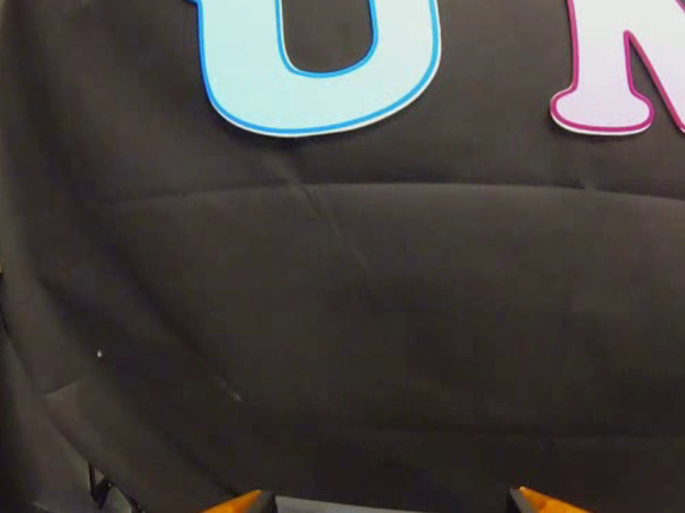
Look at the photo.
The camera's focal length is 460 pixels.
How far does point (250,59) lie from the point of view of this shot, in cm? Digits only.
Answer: 50.0
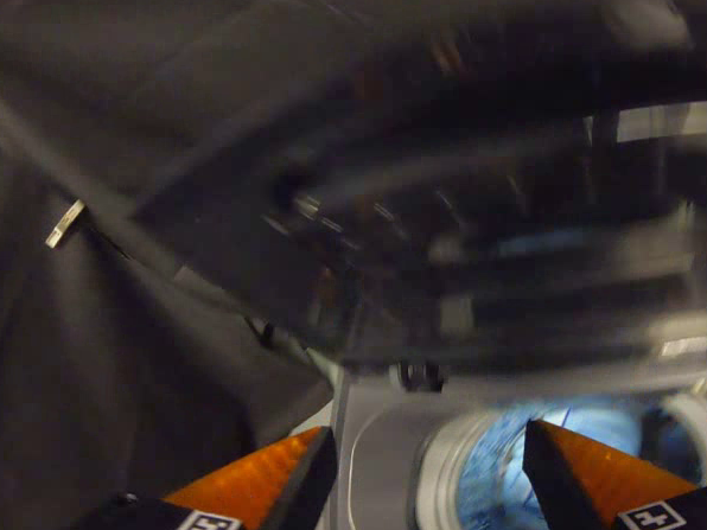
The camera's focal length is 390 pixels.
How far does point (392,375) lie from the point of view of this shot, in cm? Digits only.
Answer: 30.3
